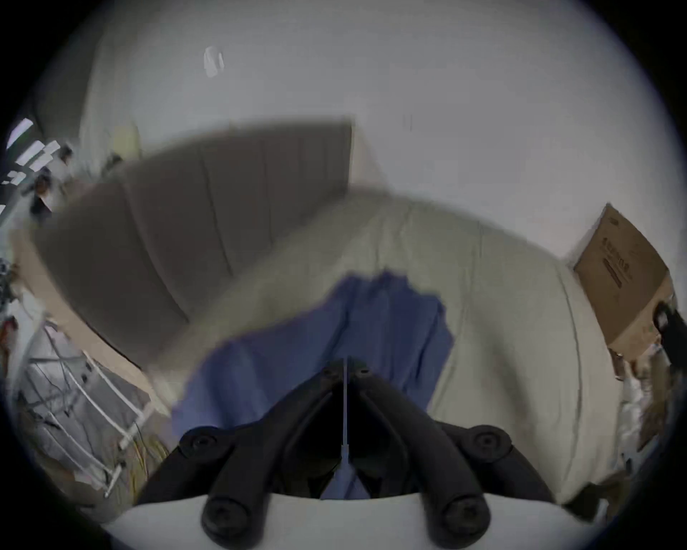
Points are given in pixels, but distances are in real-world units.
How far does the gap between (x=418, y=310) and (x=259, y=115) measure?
4.471ft

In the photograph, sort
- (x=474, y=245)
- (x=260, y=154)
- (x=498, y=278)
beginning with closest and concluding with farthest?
(x=260, y=154) → (x=498, y=278) → (x=474, y=245)

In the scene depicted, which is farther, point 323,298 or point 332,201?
point 332,201

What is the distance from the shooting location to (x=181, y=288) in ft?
1.006

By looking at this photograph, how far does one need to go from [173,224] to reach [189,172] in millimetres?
91

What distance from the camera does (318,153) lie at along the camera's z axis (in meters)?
0.619

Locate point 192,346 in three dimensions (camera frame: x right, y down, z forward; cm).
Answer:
(-28.9, 13.4, 30.5)

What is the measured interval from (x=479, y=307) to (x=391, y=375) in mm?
307

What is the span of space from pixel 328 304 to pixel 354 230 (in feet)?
1.039

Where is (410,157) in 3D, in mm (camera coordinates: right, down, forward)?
(324, -572, 846)

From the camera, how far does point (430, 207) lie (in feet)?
2.818

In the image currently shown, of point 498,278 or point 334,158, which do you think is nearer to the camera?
point 498,278

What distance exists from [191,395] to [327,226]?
1.881 feet

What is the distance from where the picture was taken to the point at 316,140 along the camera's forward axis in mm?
576

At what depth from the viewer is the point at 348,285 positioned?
45.4cm

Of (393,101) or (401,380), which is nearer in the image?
(401,380)

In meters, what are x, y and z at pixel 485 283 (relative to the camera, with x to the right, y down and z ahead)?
(0.417, 0.023, 0.506)

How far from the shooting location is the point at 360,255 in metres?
0.545

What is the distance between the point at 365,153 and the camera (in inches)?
36.05

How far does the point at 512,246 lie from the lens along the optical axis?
70.6 centimetres

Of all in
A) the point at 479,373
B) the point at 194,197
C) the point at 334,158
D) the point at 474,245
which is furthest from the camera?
the point at 334,158

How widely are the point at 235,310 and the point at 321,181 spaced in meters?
0.559

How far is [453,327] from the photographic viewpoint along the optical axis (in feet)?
1.291
